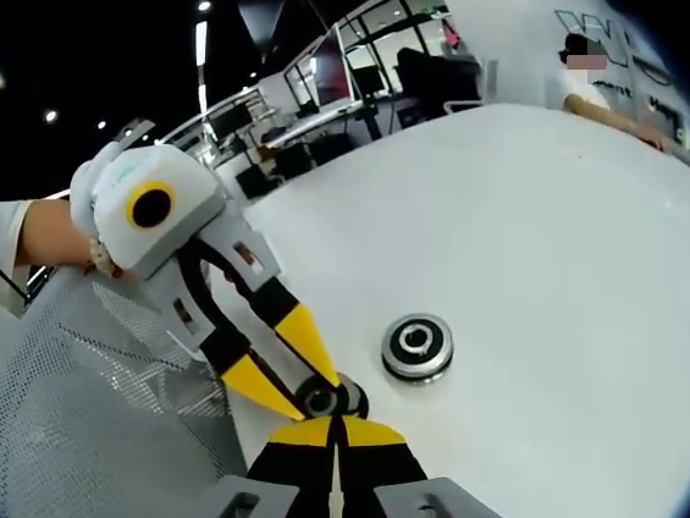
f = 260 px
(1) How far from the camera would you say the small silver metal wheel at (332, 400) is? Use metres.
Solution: 0.123 metres.
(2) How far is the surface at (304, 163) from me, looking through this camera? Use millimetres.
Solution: 3085 millimetres.
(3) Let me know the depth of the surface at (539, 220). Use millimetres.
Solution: 201 millimetres.
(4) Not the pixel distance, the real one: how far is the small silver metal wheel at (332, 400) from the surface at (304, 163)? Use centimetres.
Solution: 327.0 centimetres.
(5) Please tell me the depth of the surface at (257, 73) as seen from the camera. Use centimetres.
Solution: 398.2 centimetres.
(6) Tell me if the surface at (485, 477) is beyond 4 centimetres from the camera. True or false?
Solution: True.
